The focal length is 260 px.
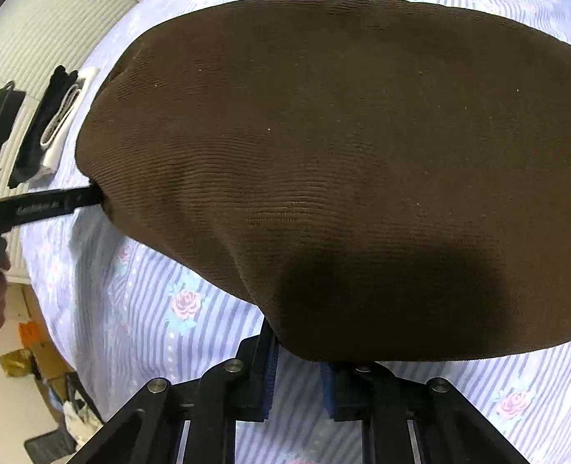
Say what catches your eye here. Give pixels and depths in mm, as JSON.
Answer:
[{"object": "brown knit pants", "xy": [356, 162], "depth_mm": 91}]

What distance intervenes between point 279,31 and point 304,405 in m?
0.218

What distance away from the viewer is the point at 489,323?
7.0 cm

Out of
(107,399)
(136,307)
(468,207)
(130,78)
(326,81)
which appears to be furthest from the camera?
(107,399)

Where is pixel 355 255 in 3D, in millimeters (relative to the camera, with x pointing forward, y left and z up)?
(82, -23, -7)

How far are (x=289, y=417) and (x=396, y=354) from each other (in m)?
0.076

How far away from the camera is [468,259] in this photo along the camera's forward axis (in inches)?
2.88

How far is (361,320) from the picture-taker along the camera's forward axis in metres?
0.083

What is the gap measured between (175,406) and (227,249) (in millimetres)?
64

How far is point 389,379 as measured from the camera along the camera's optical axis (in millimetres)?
66

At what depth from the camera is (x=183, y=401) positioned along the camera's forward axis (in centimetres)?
6.3

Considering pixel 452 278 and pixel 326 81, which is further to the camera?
pixel 326 81

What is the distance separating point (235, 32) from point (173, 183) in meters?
0.110

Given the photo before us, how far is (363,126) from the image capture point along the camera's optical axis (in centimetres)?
9.8

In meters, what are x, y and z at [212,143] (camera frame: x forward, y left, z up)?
(0.108, 0.033, 0.040)

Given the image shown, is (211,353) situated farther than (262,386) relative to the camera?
Yes

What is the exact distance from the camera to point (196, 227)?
0.356ft

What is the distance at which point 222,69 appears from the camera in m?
0.122
